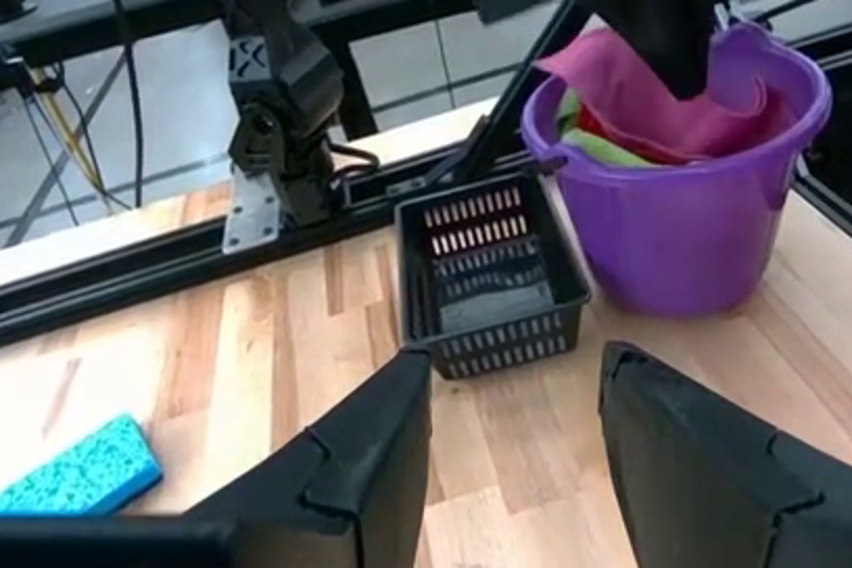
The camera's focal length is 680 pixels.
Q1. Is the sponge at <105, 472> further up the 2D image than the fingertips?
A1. no

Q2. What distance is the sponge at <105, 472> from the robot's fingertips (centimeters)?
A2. roughly 39.9 centimeters

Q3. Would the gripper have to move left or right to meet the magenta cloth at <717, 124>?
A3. right

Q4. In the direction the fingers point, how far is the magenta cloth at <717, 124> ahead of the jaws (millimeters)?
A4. roughly 287 millimeters

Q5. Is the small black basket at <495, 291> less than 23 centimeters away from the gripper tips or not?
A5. no

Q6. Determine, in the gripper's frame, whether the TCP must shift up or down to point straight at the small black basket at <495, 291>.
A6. down

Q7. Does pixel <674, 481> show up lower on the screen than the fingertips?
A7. yes

